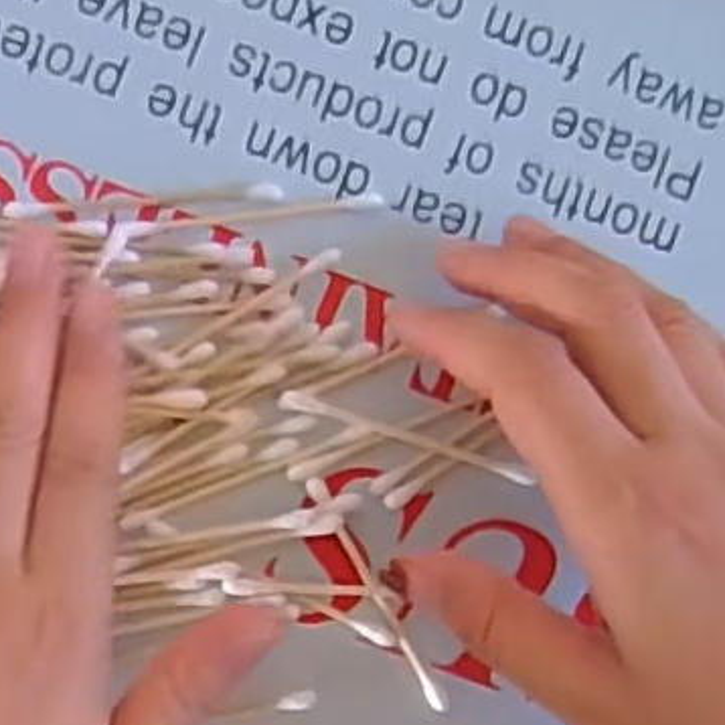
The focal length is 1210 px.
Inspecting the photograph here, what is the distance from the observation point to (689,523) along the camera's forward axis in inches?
10.00

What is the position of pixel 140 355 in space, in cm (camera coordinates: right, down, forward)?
(-5.8, -0.2, 32.1)

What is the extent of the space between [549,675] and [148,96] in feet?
0.61

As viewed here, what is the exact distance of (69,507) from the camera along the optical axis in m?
0.29

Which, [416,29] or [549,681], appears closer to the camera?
[549,681]

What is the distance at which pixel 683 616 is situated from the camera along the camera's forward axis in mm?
247

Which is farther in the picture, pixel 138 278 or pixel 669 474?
pixel 138 278

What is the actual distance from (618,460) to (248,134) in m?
0.14

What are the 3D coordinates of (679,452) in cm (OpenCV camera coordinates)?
(7.0, 2.0, 26.6)

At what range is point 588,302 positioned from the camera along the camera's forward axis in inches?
11.02

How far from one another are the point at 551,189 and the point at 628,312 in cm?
7.2

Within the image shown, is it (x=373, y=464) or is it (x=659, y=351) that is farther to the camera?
(x=373, y=464)

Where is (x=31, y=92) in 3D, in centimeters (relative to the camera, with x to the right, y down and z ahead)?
(-8.8, -7.2, 33.3)

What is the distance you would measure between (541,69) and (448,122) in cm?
3.0

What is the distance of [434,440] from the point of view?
32.6 cm

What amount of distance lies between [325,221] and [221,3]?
0.216 feet

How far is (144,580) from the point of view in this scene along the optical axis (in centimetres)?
31.6

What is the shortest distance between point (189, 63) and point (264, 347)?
8.0cm

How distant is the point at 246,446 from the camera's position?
324mm

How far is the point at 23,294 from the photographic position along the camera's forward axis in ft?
1.01

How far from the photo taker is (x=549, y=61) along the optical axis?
342 millimetres
